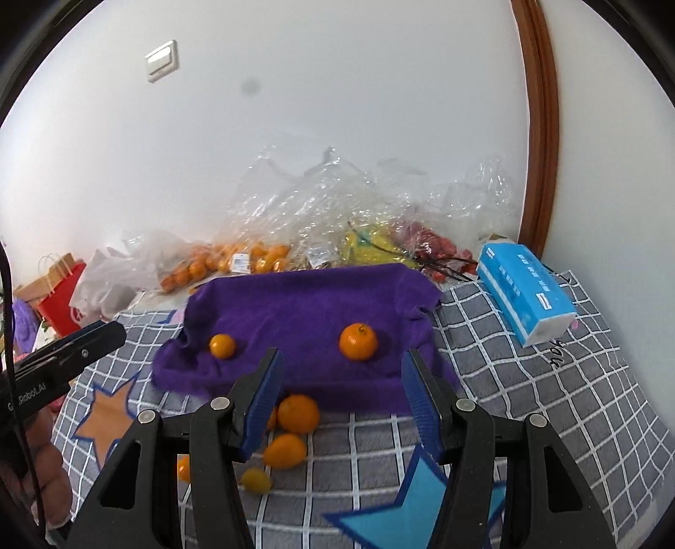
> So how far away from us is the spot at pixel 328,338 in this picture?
about 33.2cm
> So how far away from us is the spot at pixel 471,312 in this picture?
about 32.9cm
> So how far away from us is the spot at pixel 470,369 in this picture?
about 26.6cm
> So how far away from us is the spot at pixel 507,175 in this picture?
about 45.6cm
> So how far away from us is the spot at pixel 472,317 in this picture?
about 32.3cm
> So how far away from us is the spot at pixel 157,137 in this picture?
about 39.9cm
